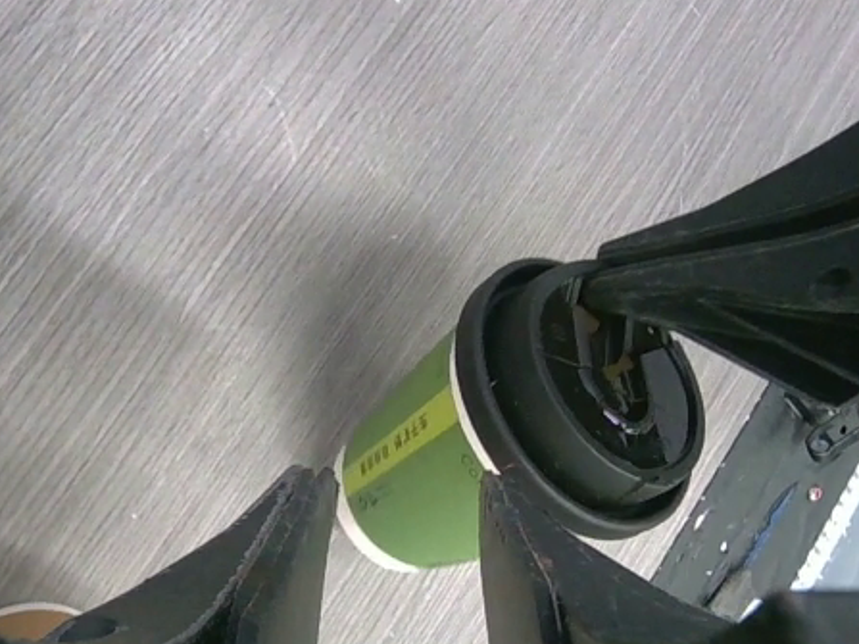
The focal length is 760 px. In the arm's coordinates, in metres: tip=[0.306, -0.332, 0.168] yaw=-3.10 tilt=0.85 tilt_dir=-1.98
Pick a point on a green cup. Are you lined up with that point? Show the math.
Green cup: pixel (481, 404)
Where the gripper would land if it went straight down: (222, 390)
Offset right in the image ~ 0.042 m
Offset up in the image ~ 0.006 m
Image right, in the arm's axes = (cos(yaw), sin(yaw)) = (cos(-3.10), sin(-3.10)) = (-0.999, -0.042)
Image up, in the arm's axes = (-sin(yaw), cos(yaw)) = (0.042, -0.999)
Move = offset right * image right + offset up * image up = 0.042 * (-0.999, -0.042) + 0.006 * (0.042, -0.999) = (-0.042, -0.008) m
Target = tip + move = (0.306, -0.332) + (-0.042, -0.008) = (0.264, -0.340) m
Length of the move = sqrt((-0.042)**2 + (-0.008)**2) = 0.043 m
Lined up (within 0.02 m)? 0.043 >= 0.02, so no
